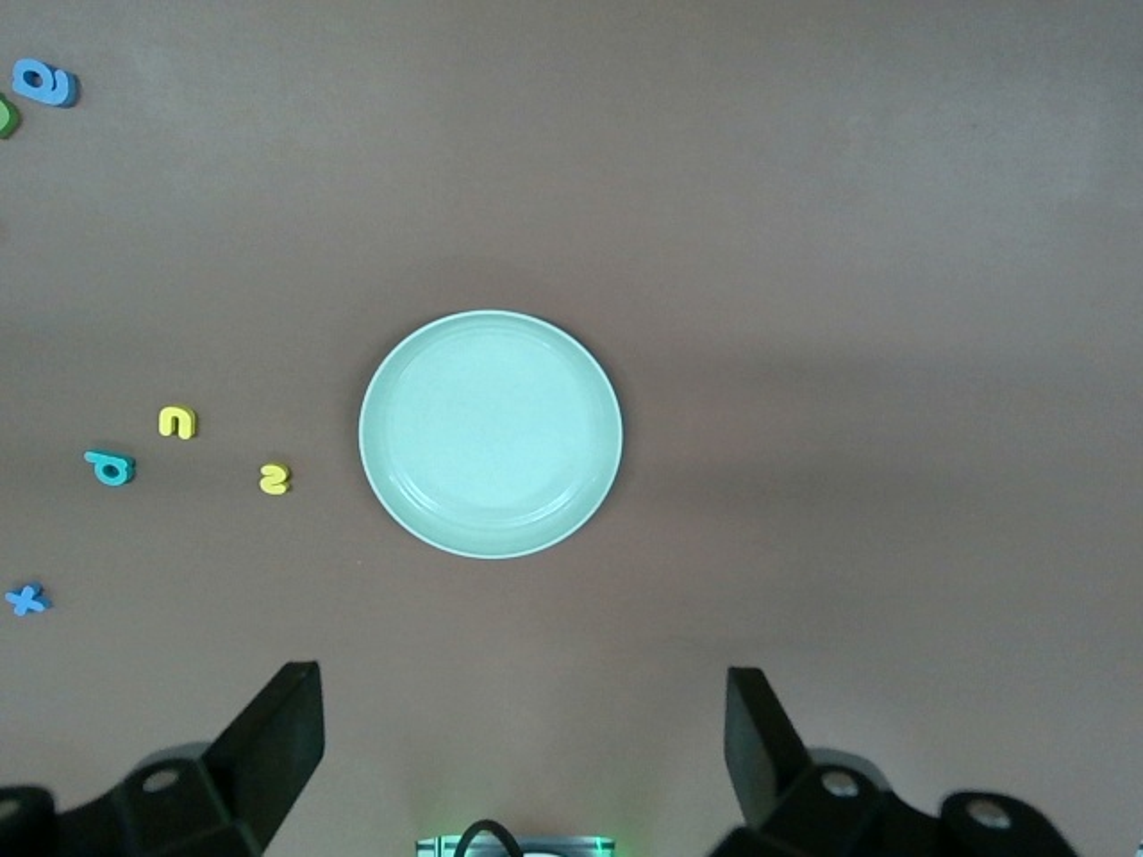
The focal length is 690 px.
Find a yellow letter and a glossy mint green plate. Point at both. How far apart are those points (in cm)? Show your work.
Yellow letter: pixel (175, 418), depth ≈ 52.4 cm
Glossy mint green plate: pixel (490, 438), depth ≈ 54.6 cm
Gap in the image plane ≈ 23.9 cm
Depth gap = 54.6 - 52.4 = 2.2 cm
Total distance = √(gap in the image plane² + depth gap²) = √(23.9² + 2.2²) = 24.0 cm
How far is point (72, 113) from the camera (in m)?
0.460
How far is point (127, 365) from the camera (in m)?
0.515
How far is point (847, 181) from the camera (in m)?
0.499
